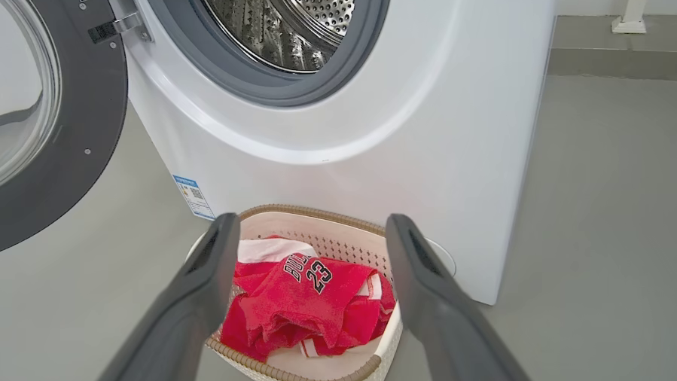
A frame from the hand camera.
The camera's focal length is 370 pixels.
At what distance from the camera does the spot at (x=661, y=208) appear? About 67.9 cm.
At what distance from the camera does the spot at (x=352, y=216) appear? About 54.9 cm.
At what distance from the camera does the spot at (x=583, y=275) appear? About 59.9 cm.
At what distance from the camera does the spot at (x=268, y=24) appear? About 76.5 cm.
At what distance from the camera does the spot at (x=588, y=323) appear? About 53.9 cm.
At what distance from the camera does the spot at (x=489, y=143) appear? About 38.4 cm.
